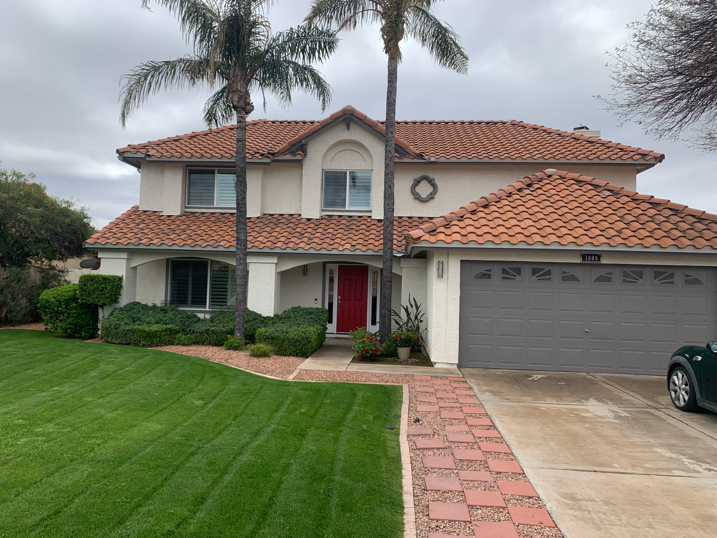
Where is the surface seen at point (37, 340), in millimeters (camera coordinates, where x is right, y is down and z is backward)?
(-8076, 1810, -11227)

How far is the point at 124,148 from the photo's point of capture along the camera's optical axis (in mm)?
14781

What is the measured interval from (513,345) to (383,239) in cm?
422

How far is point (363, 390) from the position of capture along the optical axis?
8055mm

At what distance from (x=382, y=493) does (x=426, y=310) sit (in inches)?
314

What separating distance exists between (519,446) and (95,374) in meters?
7.34

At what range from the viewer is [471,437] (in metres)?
5.91

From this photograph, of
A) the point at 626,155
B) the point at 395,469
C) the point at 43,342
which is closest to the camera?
the point at 395,469

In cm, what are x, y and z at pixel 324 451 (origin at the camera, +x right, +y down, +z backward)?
(-39, 215, -523)

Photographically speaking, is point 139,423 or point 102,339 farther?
point 102,339

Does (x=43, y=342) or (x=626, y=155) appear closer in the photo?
(x=43, y=342)

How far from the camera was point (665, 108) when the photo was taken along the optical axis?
10039 millimetres

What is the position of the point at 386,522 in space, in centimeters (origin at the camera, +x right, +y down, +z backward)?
(24, 218, -384)

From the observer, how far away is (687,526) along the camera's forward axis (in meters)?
3.82

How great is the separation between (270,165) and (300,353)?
7023 millimetres

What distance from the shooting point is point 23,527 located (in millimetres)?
3561

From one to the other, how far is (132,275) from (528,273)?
1153 centimetres

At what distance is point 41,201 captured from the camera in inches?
671

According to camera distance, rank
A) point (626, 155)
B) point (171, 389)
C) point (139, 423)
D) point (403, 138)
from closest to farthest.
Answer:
point (139, 423), point (171, 389), point (626, 155), point (403, 138)

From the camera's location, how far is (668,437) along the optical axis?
19.6ft

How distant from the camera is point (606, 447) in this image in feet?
18.3

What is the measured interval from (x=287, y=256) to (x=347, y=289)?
9.11 ft
